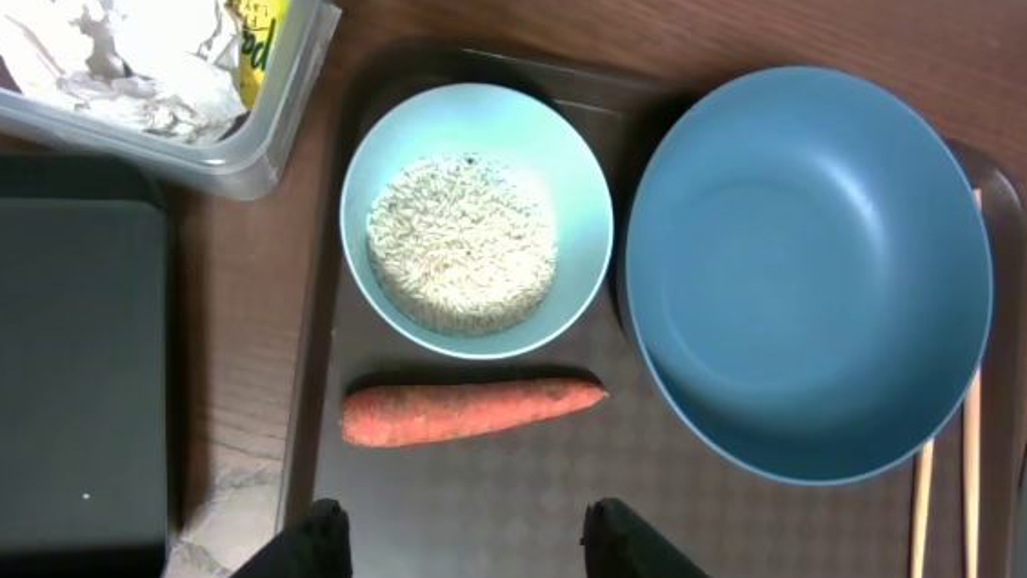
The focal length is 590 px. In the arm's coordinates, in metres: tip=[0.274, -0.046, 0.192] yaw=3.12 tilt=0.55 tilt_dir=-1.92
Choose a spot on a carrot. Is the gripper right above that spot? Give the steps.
Carrot: pixel (395, 417)
Going straight down, the gripper lands at: (384, 419)
Gap right in the image ≈ 0.005 m
Gap up in the image ≈ 0.001 m
Image right, in the arm's axes = (cos(yaw), sin(yaw)) = (cos(3.12), sin(3.12)) = (-1.000, 0.022)
Image up, in the arm's axes = (-sin(yaw), cos(yaw)) = (-0.022, -1.000)
Move = gap right × image right + gap up × image up = 0.005 × (-1.000, 0.022) + 0.001 × (-0.022, -1.000) = (-0.005, -0.001) m
New position = tip + move = (0.274, -0.046) + (-0.005, -0.001) = (0.269, -0.047) m
Distance to move = √((-0.005)² + (-0.001)²) = 0.005 m
Lined up (within 0.02 m)? 0.005 < 0.02, so yes
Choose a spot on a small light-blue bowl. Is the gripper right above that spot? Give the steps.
Small light-blue bowl: pixel (468, 119)
Going straight down, the gripper lands at: (384, 419)
Gap right in the image ≈ 0.035 m
Gap up in the image ≈ 0.139 m
Image right, in the arm's axes = (cos(yaw), sin(yaw)) = (cos(3.12), sin(3.12)) = (-1.000, 0.022)
Image up, in the arm's axes = (-sin(yaw), cos(yaw)) = (-0.022, -1.000)
Move = gap right × image right + gap up × image up = 0.035 × (-1.000, 0.022) + 0.139 × (-0.022, -1.000) = (-0.038, -0.138) m
New position = tip + move = (0.274, -0.046) + (-0.038, -0.138) = (0.236, -0.184) m
Distance to move = √((-0.038)² + (-0.138)²) = 0.143 m
Lined up (within 0.02 m)? 0.143 ≥ 0.02, so no
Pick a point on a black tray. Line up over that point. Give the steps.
Black tray: pixel (464, 508)
Going straight down, the gripper lands at: (384, 419)
Gap right in the image ≈ 0.043 m
Gap up in the image ≈ -0.047 m
Image right, in the arm's axes = (cos(yaw), sin(yaw)) = (cos(3.12), sin(3.12)) = (-1.000, 0.022)
Image up, in the arm's axes = (-sin(yaw), cos(yaw)) = (-0.022, -1.000)
Move = gap right × image right + gap up × image up = 0.043 × (-1.000, 0.022) + (-0.047) × (-0.022, -1.000) = (-0.042, 0.048) m
New position = tip + move = (0.274, -0.046) + (-0.042, 0.048) = (0.232, 0.002) m
Distance to move = √((-0.042)² + 0.048²) = 0.064 m
Already lined up (within 0.02 m)? 0.064 ≥ 0.02, so no
